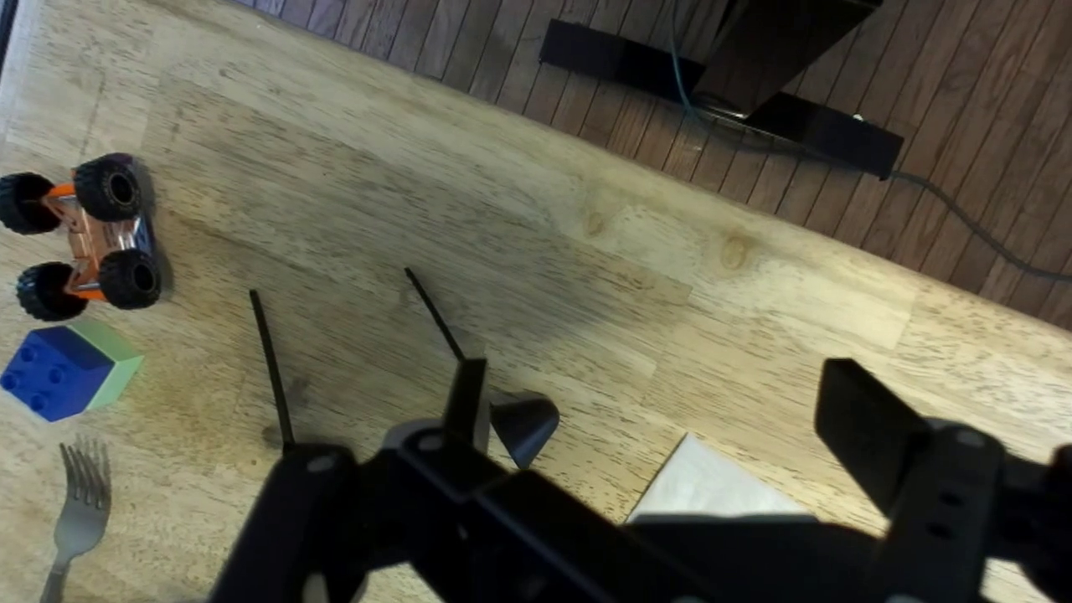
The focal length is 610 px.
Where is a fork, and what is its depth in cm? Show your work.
Pixel: (84, 516)
Opposite edges: (58, 521), (105, 527)
Span in pixels = √((105 - 58)² + (527 - 521)²) = 47 px
Real span ≈ 2.7 cm
Depth = focal length · real span / span in pixels = 610 · 2.7 / 47 = 35.0 cm
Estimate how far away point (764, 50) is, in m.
0.700
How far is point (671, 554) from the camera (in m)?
0.083
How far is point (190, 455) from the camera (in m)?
0.323
